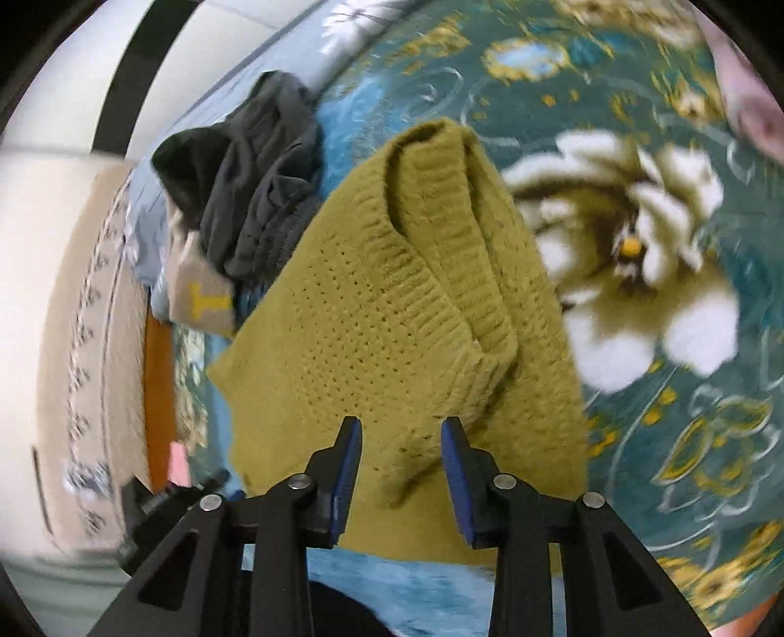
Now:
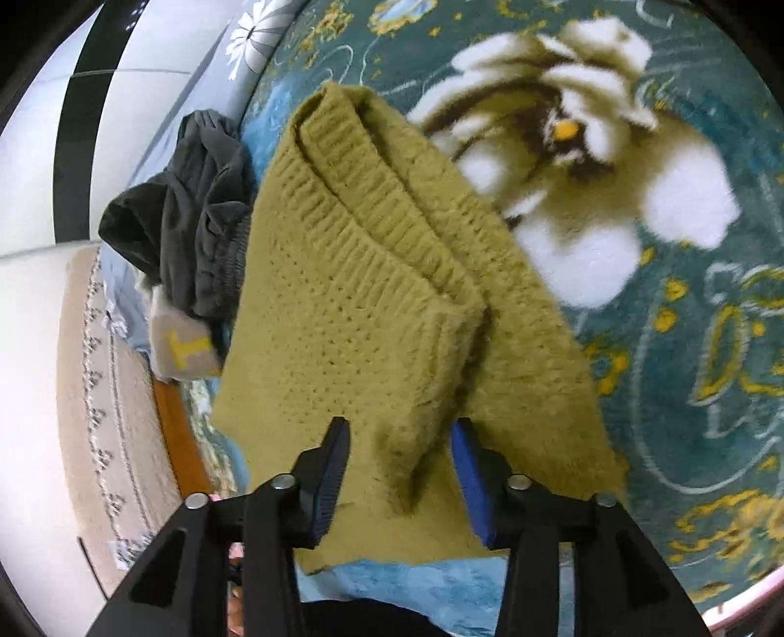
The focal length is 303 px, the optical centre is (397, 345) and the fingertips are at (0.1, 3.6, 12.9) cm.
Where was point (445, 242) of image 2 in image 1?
[508, 307]
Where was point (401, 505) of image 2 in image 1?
[390, 500]
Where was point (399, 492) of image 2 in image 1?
[392, 487]
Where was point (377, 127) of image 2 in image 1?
[474, 177]
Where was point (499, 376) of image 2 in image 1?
[521, 424]
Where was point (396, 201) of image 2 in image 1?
[475, 255]
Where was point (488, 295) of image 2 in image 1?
[533, 359]
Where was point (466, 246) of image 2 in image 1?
[526, 317]
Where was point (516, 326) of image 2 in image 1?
[547, 391]
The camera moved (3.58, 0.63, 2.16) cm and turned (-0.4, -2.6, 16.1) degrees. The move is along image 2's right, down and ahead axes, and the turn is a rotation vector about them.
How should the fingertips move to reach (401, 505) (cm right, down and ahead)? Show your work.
Same point in image 1: (390, 500)
Lens distortion: too large to triangulate
Estimated depth: about 15.9 cm
Right of the camera: about 0.2 cm
Down from the camera: about 9.4 cm
From the fingertips = (right, down, depth) - fingertips = (0.2, 9.4, 15.9) - (0.1, 3.6, 12.9) = (0.1, 5.8, 3.0) cm
Is that point where the fingertips would close? no
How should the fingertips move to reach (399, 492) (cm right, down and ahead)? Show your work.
Same point in image 1: (392, 487)
Lens distortion: too large to triangulate
Estimated depth: about 15.4 cm
Right of the camera: about 0.1 cm
Down from the camera: about 8.2 cm
From the fingertips = (right, down, depth) - fingertips = (0.1, 8.2, 15.4) - (0.1, 3.6, 12.9) = (0.0, 4.6, 2.5) cm
Is that point where the fingertips would close? no
